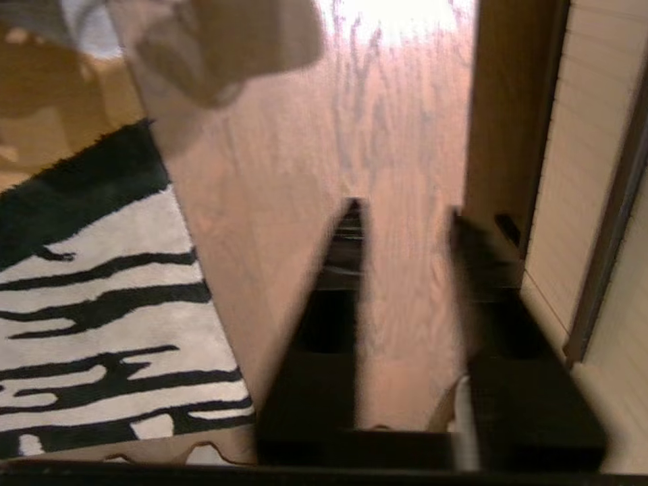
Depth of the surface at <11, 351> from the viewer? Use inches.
28.7 in.

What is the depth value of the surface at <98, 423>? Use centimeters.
83.4 cm.

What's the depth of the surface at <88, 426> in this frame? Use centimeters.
83.8 cm.

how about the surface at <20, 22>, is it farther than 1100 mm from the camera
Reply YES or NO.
NO.

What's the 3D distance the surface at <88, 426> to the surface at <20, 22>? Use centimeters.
67.7 cm.

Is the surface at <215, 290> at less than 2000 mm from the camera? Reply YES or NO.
YES.

